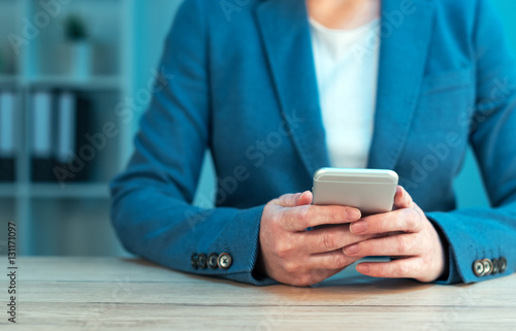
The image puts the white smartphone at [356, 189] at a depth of 0.660 meters.
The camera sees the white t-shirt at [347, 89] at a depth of 0.944 meters.
